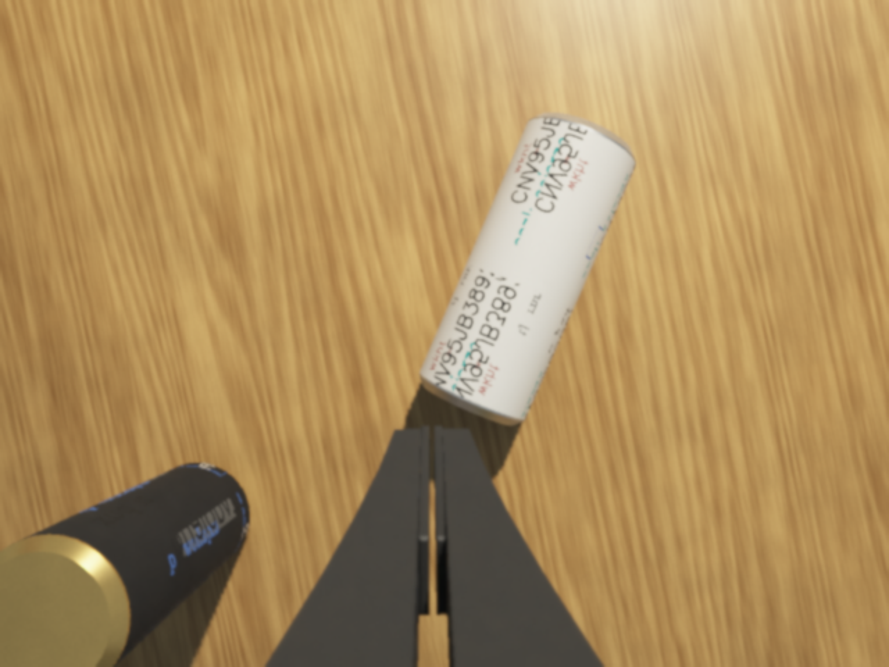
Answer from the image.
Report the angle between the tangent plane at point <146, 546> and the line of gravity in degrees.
0
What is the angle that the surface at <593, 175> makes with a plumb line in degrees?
69
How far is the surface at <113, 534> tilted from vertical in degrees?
0
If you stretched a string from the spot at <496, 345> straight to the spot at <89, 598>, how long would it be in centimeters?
17.4
